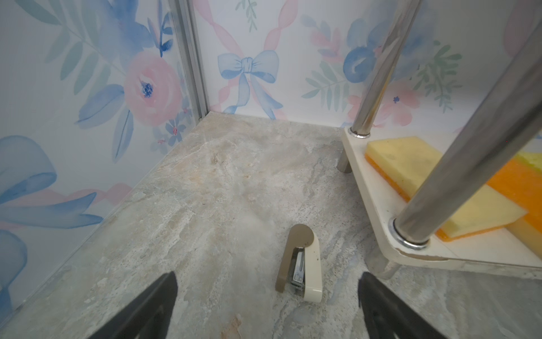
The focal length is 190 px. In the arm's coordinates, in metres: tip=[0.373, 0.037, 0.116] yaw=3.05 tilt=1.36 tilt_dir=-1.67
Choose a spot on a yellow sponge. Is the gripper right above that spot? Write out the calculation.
Yellow sponge: at (403, 159)
Spot straight below the gripper: below the picture
Gap right in the picture ≈ 0.147 m
Gap up in the picture ≈ 0.119 m
Picture right, in the arm's axes = (cos(yaw), sin(yaw)) = (cos(3.05), sin(3.05)) = (-0.996, 0.091)
Picture up, in the arm's axes = (-sin(yaw), cos(yaw)) = (-0.091, -0.996)
Move = gap right · picture right + gap up · picture up = 0.147 · (-0.996, 0.091) + 0.119 · (-0.091, -0.996) = (-0.157, -0.105) m
Target = tip + move = (0.373, 0.037) + (-0.157, -0.105) = (0.216, -0.068) m
Length of the move = √((-0.157)² + (-0.105)²) = 0.189 m
Lined up (within 0.02 m)? 0.189 ≥ 0.02, so no
